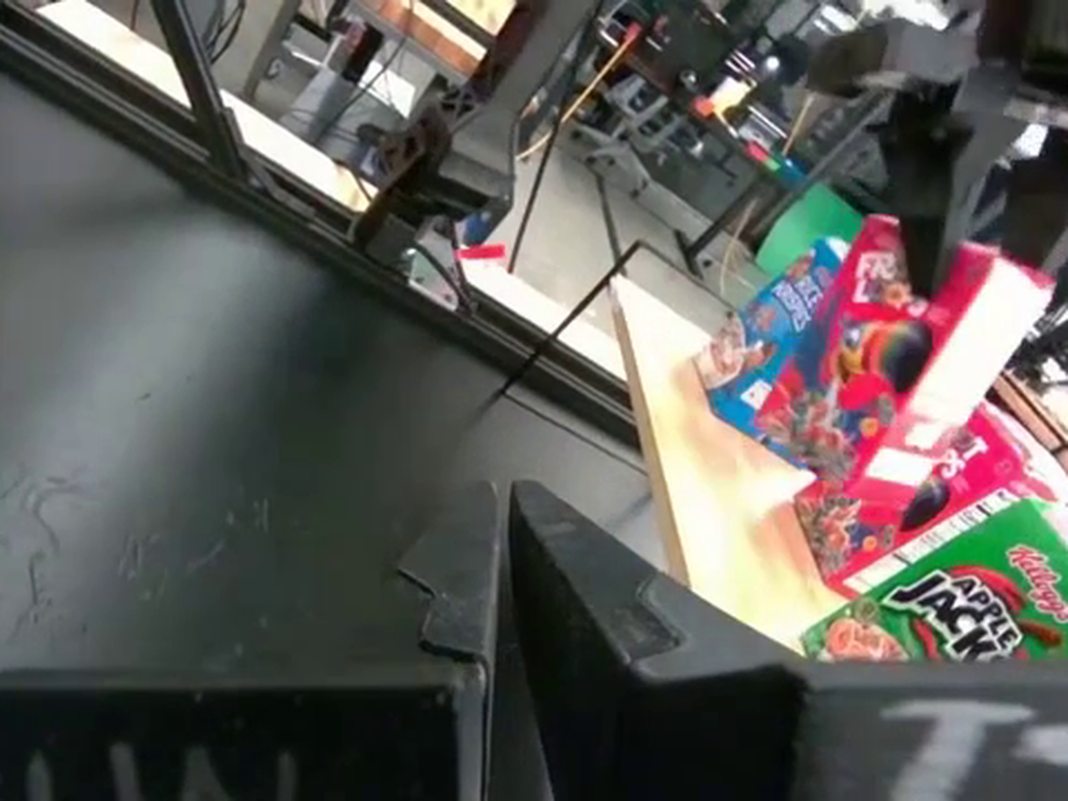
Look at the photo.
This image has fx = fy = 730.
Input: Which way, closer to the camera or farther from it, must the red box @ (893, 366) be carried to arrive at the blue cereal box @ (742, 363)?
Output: farther
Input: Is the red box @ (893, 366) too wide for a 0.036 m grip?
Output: Yes.
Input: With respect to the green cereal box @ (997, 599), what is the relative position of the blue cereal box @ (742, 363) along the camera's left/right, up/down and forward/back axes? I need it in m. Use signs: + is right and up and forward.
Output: (-0.021, 0.103, 0.203)
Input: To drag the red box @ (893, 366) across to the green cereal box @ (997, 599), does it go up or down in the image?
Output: down
